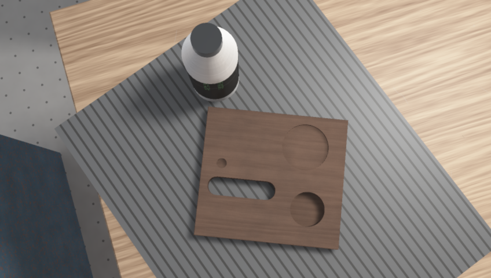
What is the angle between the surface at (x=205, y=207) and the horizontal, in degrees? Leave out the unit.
0
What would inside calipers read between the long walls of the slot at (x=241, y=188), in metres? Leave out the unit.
0.02
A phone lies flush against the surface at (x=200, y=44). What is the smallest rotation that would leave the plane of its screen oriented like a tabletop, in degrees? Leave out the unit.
0
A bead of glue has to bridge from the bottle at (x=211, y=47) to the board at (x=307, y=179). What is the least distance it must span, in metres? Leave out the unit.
0.01
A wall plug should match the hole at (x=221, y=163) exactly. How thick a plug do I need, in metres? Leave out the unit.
0.01
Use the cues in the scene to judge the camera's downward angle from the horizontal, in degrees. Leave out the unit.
82
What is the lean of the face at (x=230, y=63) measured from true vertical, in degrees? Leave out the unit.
27
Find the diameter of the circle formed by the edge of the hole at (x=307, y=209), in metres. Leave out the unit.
0.04
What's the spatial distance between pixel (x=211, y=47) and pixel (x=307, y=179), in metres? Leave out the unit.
0.21
